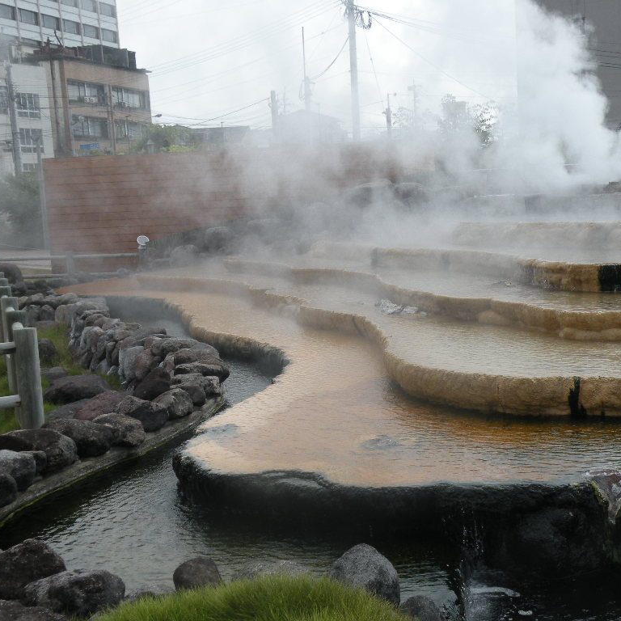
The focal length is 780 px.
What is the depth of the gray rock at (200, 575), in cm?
280.7
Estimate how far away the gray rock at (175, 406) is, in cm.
523.4
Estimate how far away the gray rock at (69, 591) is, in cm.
276.8
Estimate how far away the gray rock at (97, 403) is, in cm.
535.9
